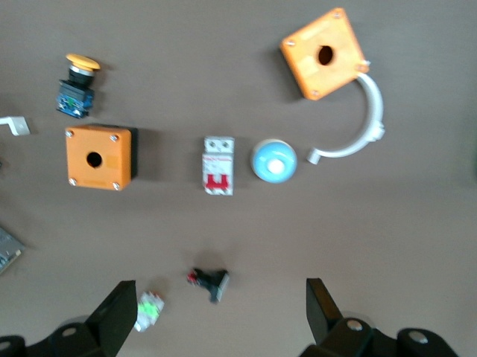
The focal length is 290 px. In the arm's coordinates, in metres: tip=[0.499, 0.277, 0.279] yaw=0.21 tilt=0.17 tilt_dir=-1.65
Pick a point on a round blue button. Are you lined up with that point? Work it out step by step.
Round blue button: pixel (273, 158)
Going straight down, the gripper lands at: (240, 166)
Error right in the picture ≈ 0.047 m
Error up in the picture ≈ 0.022 m
Picture right, in the arm's axes = (cos(yaw), sin(yaw)) = (cos(0.21), sin(0.21)) = (0.978, 0.208)
Picture up, in the arm's axes = (-sin(yaw), cos(yaw)) = (-0.208, 0.978)
Move = error right × picture right + error up × picture up = 0.047 × (0.978, 0.208) + 0.022 × (-0.208, 0.978) = (0.041, 0.031) m
Goal = tip + move = (0.499, 0.277) + (0.041, 0.031) = (0.540, 0.308) m
Length of the move = √(0.041² + 0.031²) = 0.051 m
Lined up (within 0.02 m)? 0.051 ≥ 0.02, so no
